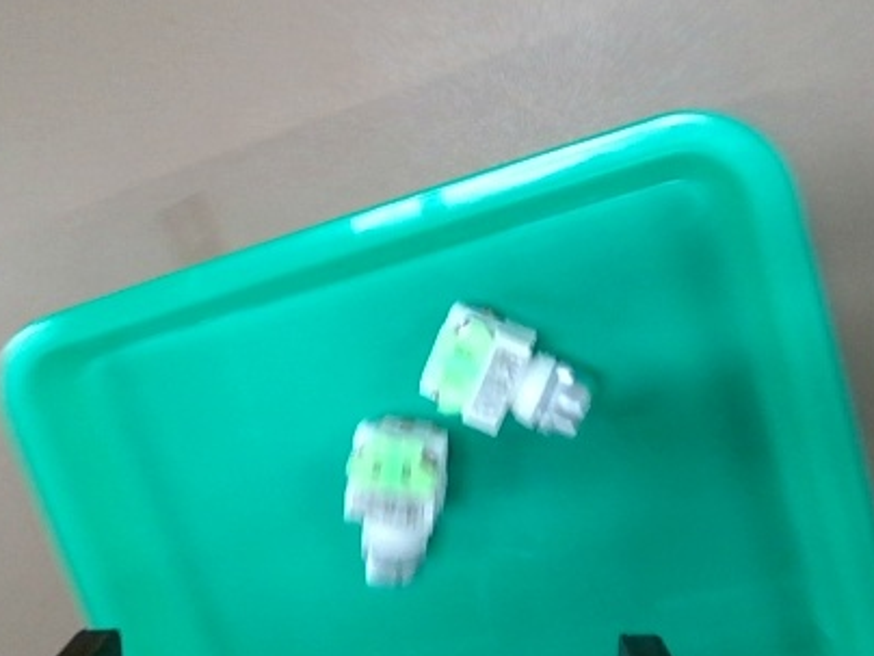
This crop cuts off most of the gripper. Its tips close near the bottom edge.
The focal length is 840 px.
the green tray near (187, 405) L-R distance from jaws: left by 10.1 cm
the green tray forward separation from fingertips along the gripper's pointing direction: 22.6 cm
